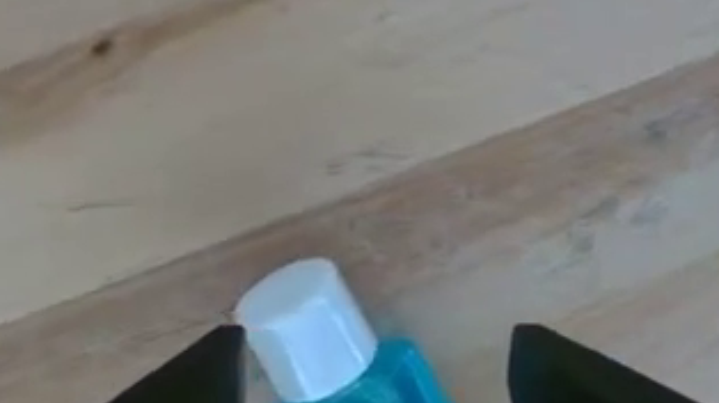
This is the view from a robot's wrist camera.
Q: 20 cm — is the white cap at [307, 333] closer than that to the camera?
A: yes
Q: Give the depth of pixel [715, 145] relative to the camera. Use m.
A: 0.167
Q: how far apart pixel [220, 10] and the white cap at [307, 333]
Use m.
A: 0.064
